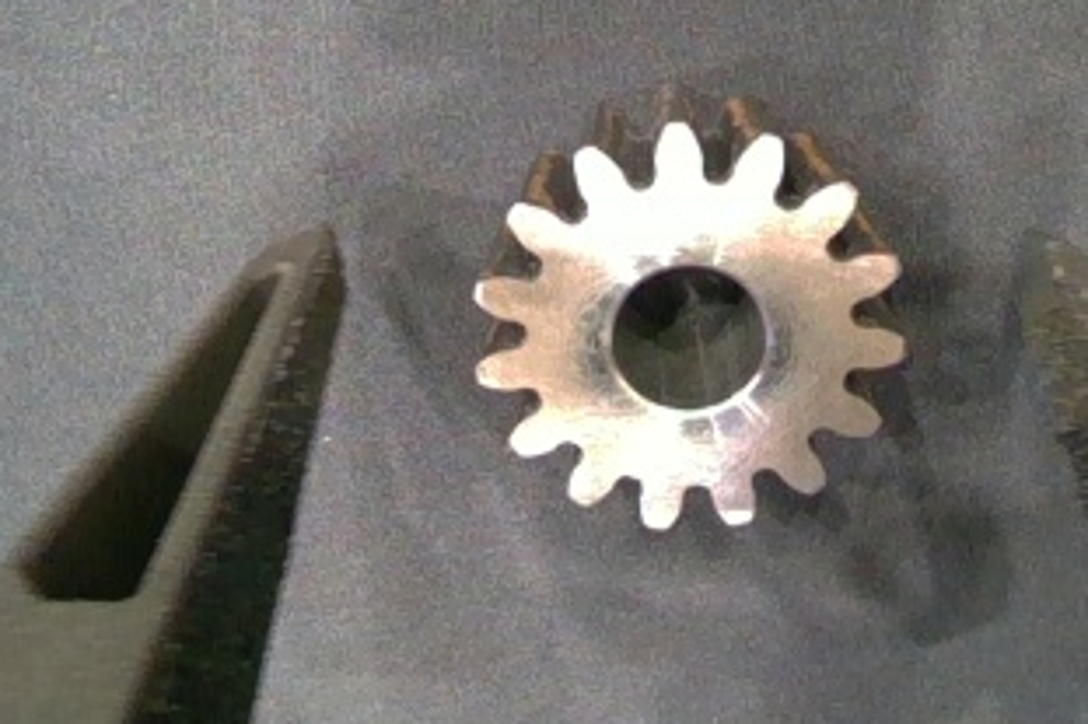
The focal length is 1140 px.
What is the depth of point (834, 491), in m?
0.145
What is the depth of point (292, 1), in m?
0.127
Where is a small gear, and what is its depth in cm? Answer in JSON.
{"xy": [666, 379], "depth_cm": 11.9}
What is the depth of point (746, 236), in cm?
10.9
